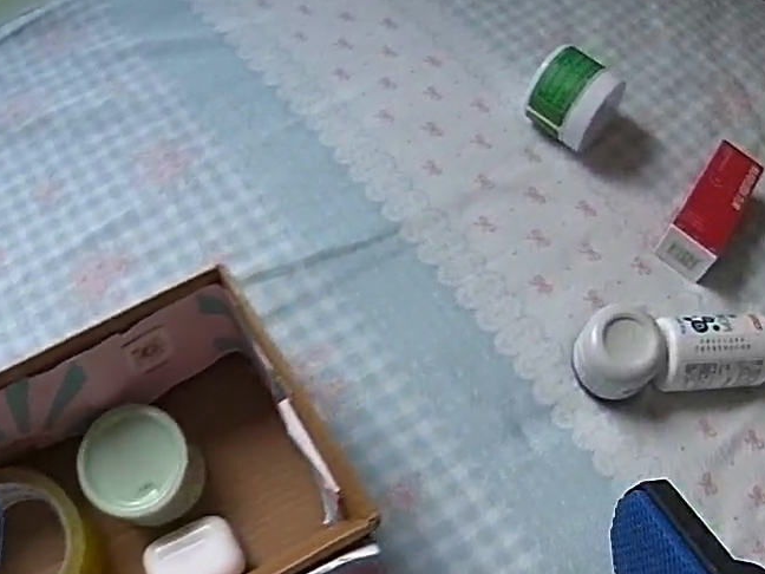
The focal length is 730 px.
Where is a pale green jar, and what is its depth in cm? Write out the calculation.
Pixel: (133, 463)
Edge pixels: (97, 419), (179, 517)
Apparent size = √((179 - 97)² + (517 - 419)²) = 128 px
Real size ≈ 7.4 cm
Distance from the camera = focal length × real size / apparent size = 730 × 7.4 / 128 = 42.2 cm
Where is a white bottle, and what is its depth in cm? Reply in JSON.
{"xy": [686, 351], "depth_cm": 40.4}
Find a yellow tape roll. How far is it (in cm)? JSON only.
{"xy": [44, 553], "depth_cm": 41.1}
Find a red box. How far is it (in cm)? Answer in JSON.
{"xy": [718, 207], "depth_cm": 45.7}
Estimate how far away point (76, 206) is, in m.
0.539
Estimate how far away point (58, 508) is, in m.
0.389
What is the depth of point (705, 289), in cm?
46.7
